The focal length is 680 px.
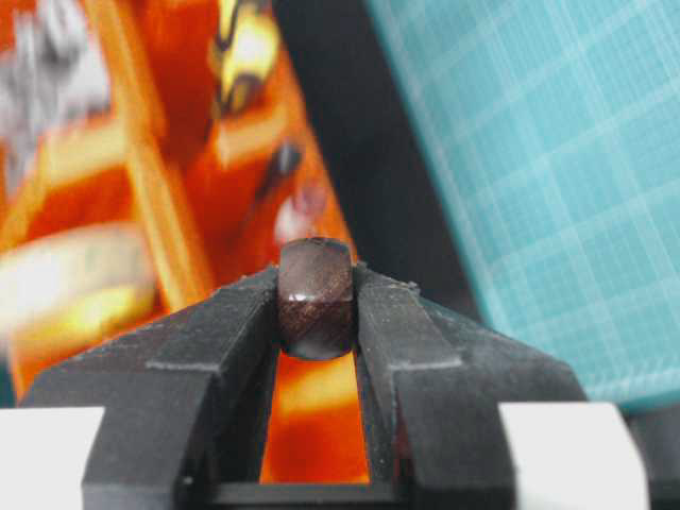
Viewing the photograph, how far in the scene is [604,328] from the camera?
0.443 m

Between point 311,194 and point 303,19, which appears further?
point 303,19

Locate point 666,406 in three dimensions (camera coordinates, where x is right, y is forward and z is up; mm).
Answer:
(209, 415, -96)

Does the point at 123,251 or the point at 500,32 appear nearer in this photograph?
the point at 123,251

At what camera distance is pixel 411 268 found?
575 millimetres

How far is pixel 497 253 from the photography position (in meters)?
0.503

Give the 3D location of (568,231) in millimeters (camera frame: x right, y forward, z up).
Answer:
(163, 455, 13)

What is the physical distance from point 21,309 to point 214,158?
14.3 centimetres

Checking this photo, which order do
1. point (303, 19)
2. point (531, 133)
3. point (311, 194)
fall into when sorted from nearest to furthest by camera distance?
point (311, 194)
point (531, 133)
point (303, 19)

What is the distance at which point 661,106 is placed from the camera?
1.301ft

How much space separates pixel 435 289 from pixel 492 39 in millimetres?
199

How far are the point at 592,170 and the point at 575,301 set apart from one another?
0.089 m

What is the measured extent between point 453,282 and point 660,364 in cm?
17.0

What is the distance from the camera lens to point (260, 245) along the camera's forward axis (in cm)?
51.1

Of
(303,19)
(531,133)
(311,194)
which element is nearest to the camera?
(311,194)

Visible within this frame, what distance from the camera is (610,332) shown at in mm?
440

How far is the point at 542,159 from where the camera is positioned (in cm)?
46.3

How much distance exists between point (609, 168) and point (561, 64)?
0.076 meters

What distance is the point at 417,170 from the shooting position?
0.556 meters

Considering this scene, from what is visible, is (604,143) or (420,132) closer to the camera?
(604,143)

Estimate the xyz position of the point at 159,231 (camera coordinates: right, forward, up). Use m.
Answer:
(-0.089, 0.360, 0.011)

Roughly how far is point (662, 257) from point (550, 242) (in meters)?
0.076

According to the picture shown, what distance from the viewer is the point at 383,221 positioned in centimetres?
59.6
